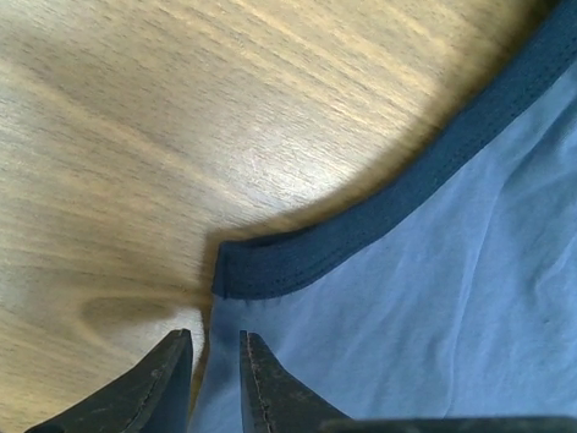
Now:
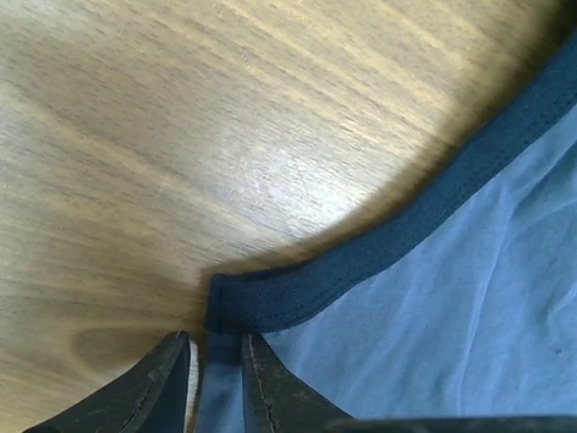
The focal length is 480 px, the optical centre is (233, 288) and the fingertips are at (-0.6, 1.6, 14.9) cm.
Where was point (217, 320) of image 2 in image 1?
[222, 284]
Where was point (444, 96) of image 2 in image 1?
[429, 79]
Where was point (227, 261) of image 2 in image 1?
[226, 234]
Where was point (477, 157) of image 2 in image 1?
[466, 128]
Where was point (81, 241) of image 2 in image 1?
[89, 215]
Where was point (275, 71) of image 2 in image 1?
[270, 56]
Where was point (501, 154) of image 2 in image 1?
[490, 127]
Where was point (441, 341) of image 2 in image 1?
[434, 308]
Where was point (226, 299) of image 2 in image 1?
[231, 264]
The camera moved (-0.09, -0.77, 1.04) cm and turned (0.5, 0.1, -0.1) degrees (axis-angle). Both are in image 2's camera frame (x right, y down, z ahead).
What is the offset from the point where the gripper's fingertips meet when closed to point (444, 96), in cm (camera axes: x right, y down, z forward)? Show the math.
In image 1: (429, 79)
Lens distortion: small
Corrected for the turn = (429, 79) rotated by (-0.5, -0.1, 0.1) degrees = (428, 84)
Shift in x = 428 - 444 = -16 px
Pixels from centre = 428 - 233 = 195 px
Depth = (focal length * move right - pixels from centre * move ahead) / shift = (480 * (-0.09) - 195 * 1.04) / (-16) = (-43.2 - 202.8) / (-16) = -246 / (-16) = 15.4 cm
Right of the camera = (x - centre x) * depth / focal length = (444 - 233) * 15.4 / 480 = 6.8 cm
Down from the camera = (y - centre y) * depth / focal length = (96 - 288) * 15.4 / 480 = -6.2 cm
From the fingertips = (right, down, depth) - fingertips = (6.8, -6.2, 15.4) - (-0.6, 1.6, 14.9) = (7.4, -7.8, 0.5) cm
Is that point where the fingertips would close? no
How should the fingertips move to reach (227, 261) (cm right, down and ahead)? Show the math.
In image 1: (226, 234)
Lens distortion: small
Corrected for the turn = (226, 234) rotated by (-0.5, -0.1, 0.1) degrees = (225, 238)
Shift in y = 238 - 261 = -23 px
Pixels from centre = 238 - 288 = -50 px
Depth = (focal length * move down - pixels from centre * move ahead) / shift = (480 * (-0.77) - (-50) * 1.04) / (-23) = (-369.6 - (-52)) / (-23) = -317.6 / (-23) = 13.8 cm
Right of the camera = (x - centre x) * depth / focal length = (227 - 233) * 13.8 / 480 = -0.2 cm
Down from the camera = (y - centre y) * depth / focal length = (261 - 288) * 13.8 / 480 = -0.8 cm
From the fingertips = (right, down, depth) - fingertips = (-0.2, -0.8, 13.8) - (-0.6, 1.6, 14.9) = (0.4, -2.4, -1.1) cm
Is that point where the fingertips would close? no
